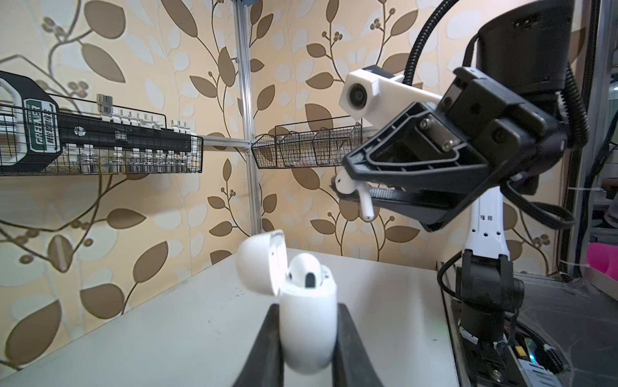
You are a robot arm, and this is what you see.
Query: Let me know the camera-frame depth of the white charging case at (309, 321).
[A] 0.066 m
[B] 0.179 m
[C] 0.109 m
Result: [A]
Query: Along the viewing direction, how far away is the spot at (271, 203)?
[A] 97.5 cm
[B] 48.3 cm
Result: [A]
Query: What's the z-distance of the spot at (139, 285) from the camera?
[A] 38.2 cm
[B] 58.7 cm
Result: [B]
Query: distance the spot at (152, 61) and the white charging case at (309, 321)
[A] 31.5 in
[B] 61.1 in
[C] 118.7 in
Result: [A]
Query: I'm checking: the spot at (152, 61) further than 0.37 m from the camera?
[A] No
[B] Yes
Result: [B]
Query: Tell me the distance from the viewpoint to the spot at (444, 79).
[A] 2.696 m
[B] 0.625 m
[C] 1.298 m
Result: [B]
